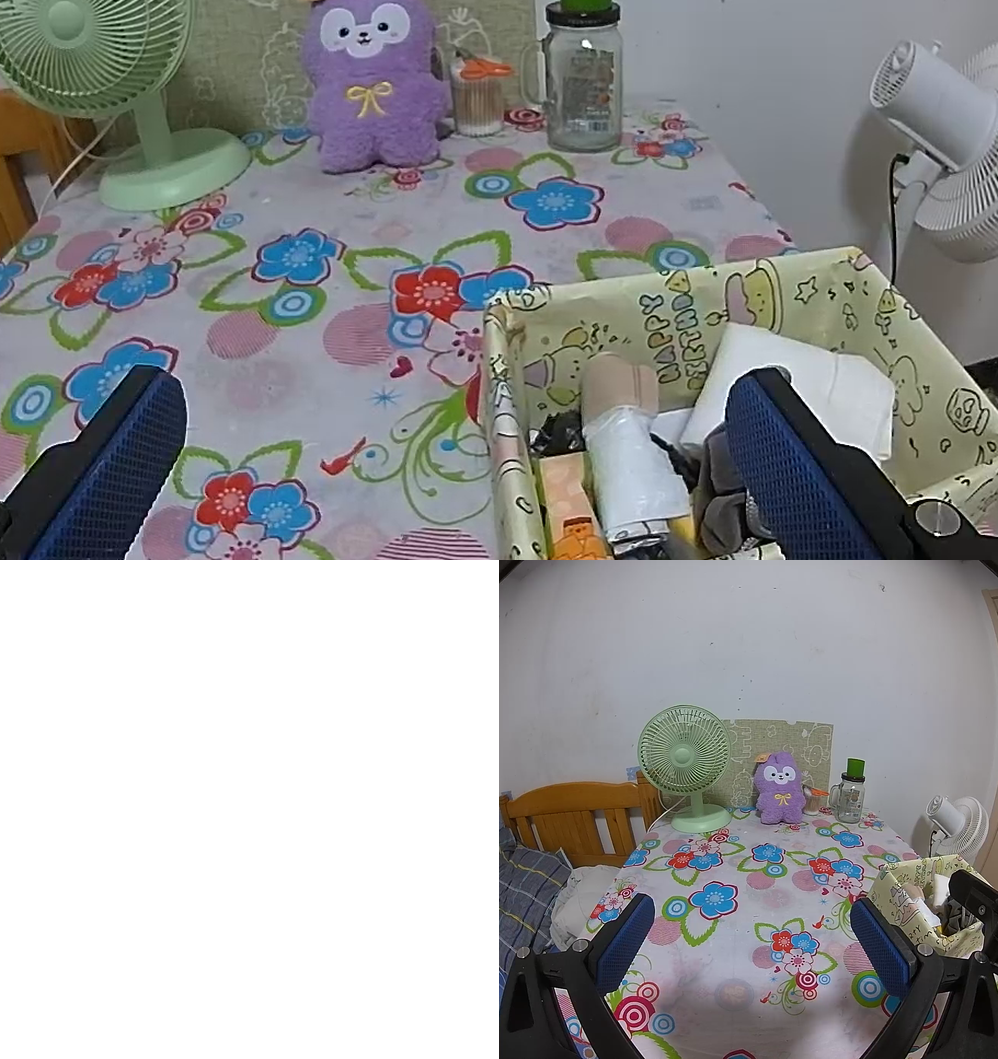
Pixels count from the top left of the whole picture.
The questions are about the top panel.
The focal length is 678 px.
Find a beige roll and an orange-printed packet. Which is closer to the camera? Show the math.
Beige roll: pixel (619, 383), depth: about 27.9 cm
Orange-printed packet: pixel (580, 536), depth: about 21.8 cm
Compare the depths: 21.8 < 27.9
Closer to the camera: orange-printed packet
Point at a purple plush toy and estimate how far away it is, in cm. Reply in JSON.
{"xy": [372, 75], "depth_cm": 64.2}
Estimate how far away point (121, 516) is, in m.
0.08
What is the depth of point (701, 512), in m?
0.22
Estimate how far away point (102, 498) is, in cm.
7.7
